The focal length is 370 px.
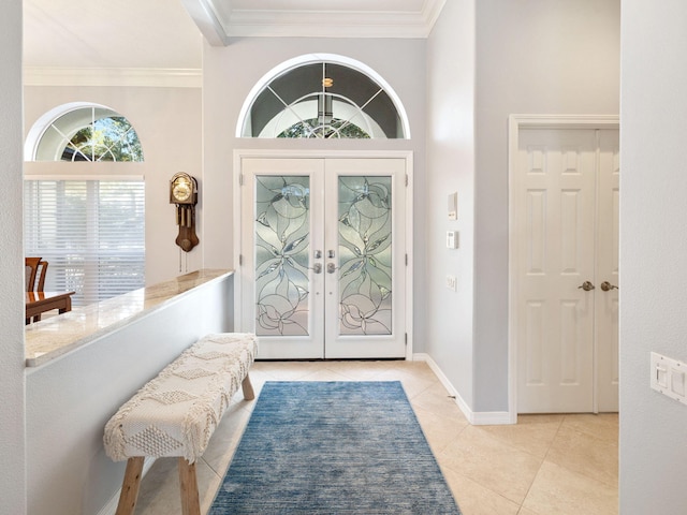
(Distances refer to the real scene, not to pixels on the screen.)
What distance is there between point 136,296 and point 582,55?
124 inches

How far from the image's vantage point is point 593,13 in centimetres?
242

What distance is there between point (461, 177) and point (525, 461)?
181cm

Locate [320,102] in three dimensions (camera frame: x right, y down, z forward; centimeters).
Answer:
(-23, -155, 374)

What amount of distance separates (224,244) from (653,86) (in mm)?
3301

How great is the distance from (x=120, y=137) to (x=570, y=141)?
4801 mm

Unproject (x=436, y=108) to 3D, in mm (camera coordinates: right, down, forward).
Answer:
(815, -1305, 3289)

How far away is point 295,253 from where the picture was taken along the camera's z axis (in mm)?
3691

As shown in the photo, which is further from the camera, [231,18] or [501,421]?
[231,18]

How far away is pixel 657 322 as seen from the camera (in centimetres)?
104

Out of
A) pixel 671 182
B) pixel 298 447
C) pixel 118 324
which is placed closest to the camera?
pixel 671 182

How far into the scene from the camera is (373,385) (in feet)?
10.2

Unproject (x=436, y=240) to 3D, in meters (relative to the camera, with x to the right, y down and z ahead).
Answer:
(0.82, -0.15, 3.32)

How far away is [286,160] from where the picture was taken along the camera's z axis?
11.9 feet

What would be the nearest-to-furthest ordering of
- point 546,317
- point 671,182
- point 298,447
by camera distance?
point 671,182, point 298,447, point 546,317

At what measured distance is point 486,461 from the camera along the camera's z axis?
2.06 metres

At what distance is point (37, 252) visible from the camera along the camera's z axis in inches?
178

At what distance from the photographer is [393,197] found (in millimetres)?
3666

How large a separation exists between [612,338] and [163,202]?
4663mm

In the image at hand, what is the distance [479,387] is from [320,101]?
9.70 feet

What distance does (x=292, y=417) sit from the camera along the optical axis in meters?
2.54

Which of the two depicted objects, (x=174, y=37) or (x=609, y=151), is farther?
(x=174, y=37)

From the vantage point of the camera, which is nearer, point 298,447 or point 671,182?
point 671,182
